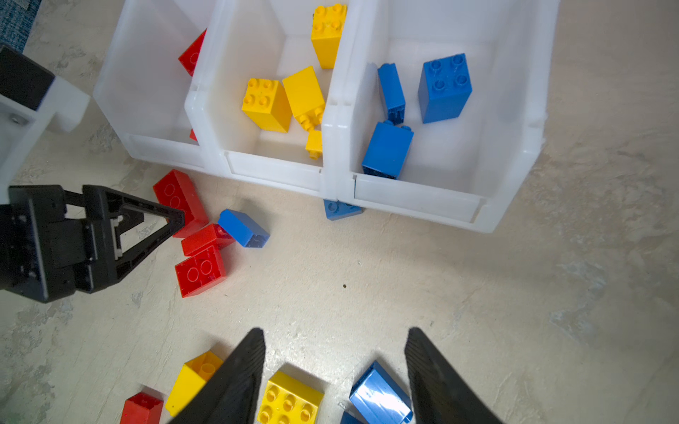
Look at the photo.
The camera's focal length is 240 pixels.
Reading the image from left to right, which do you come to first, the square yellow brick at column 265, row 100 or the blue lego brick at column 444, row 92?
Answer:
The square yellow brick.
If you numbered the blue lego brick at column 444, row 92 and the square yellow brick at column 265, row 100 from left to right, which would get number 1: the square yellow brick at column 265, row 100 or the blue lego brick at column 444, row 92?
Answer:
The square yellow brick.
